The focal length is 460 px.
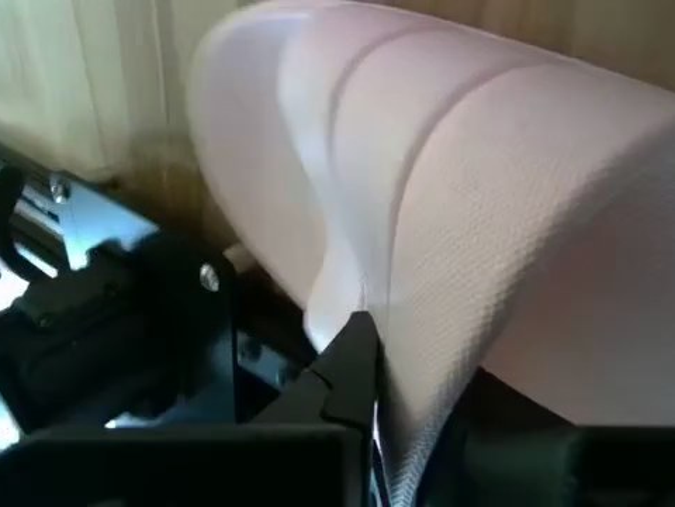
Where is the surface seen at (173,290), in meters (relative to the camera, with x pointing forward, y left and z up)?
(0.195, 0.069, -0.016)

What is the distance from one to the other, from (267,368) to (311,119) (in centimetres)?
10.0

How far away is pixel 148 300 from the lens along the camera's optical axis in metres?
0.192

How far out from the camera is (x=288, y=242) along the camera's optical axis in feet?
0.533

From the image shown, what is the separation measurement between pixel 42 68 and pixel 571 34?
25.3 cm

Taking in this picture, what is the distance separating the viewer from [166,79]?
0.620ft

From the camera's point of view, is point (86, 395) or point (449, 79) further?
point (86, 395)

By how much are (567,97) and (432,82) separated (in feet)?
0.089

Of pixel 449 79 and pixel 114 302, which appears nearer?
pixel 449 79

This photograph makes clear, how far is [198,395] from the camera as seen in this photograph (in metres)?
0.205

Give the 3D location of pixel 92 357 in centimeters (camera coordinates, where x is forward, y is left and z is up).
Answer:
(17.5, 9.3, -3.9)

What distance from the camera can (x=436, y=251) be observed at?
0.079 m

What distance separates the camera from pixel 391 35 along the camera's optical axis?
4.26 inches

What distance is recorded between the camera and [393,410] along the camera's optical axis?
3.21 inches

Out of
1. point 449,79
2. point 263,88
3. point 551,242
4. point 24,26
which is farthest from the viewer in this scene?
point 24,26

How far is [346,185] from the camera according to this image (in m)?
0.110

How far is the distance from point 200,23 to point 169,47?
0.072 ft

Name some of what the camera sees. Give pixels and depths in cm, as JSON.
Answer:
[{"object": "ribbed pink strap", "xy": [487, 211], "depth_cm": 7.3}]
